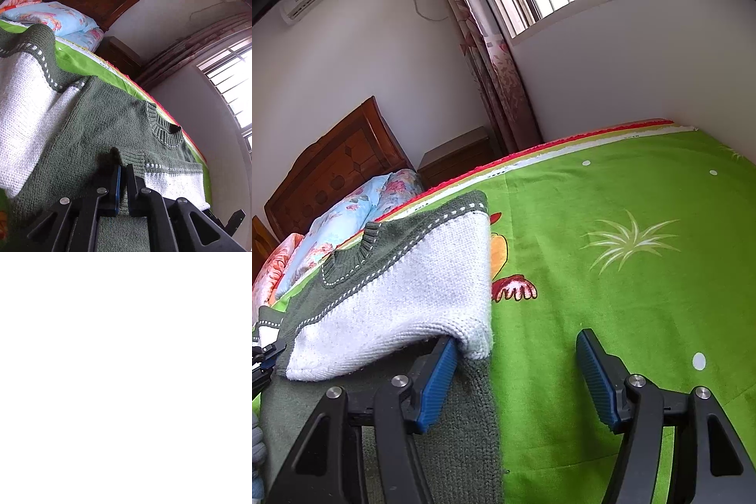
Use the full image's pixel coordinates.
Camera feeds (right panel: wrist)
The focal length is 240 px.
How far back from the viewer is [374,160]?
1.348 metres

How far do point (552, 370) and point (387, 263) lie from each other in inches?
6.86

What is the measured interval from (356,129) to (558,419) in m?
1.766

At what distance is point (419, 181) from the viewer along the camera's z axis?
1.429 meters

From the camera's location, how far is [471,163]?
1298mm

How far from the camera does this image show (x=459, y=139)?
1401 millimetres

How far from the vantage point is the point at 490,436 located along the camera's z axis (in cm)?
8.6

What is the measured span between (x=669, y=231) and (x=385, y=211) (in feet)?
3.617

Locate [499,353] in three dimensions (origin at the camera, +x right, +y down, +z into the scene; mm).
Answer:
(-3, 57, 125)

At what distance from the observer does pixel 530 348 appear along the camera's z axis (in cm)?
12.1

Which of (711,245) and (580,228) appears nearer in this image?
(711,245)

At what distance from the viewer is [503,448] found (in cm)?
8.6

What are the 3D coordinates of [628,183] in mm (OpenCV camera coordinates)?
(112, -65, 190)

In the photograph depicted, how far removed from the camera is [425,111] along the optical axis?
1310mm

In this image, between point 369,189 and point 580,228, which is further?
point 369,189

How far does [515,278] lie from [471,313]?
0.050 meters

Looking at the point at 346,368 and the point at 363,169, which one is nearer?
the point at 346,368
